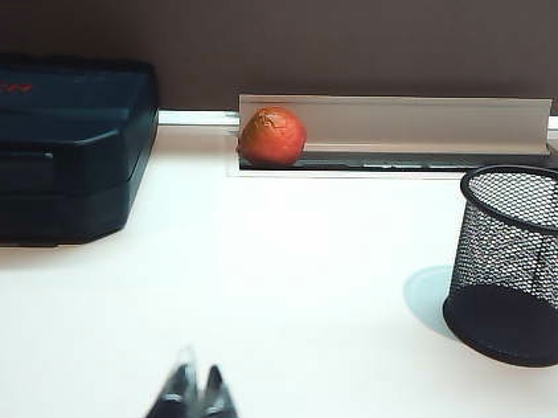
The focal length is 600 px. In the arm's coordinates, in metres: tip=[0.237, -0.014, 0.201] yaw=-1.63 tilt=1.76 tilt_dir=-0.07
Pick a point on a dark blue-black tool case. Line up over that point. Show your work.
Dark blue-black tool case: pixel (7, 148)
Spot straight below the gripper: below the image
Offset right in the image: about -0.176 m
Offset up in the image: about 0.346 m
Image right, in the arm's axes = (cos(yaw), sin(yaw)) = (cos(-1.63), sin(-1.63)) = (-0.059, -0.998)
Image up, in the arm's axes = (-sin(yaw), cos(yaw)) = (0.998, -0.059)
Move = offset right * image right + offset up * image up = -0.176 * (-0.059, -0.998) + 0.346 * (0.998, -0.059) = (0.356, 0.155) m
New position = tip + move = (0.237, -0.014) + (0.356, 0.155) = (0.593, 0.141) m
Distance to move = sqrt(0.356^2 + 0.155^2) = 0.388 m
Lined up before moving (within 0.02 m)? 0.388 >= 0.02, so no
